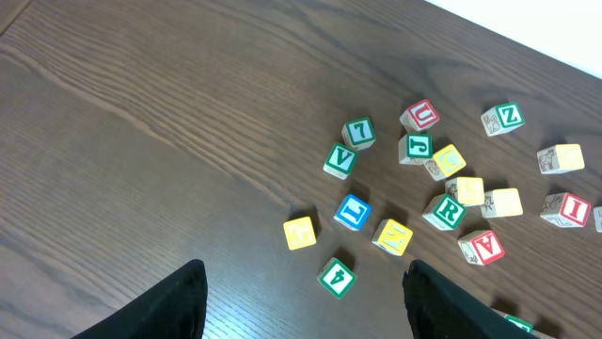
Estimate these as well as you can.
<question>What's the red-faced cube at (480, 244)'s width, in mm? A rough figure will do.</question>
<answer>39 mm.</answer>
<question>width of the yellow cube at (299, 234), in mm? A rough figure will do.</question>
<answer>30 mm.</answer>
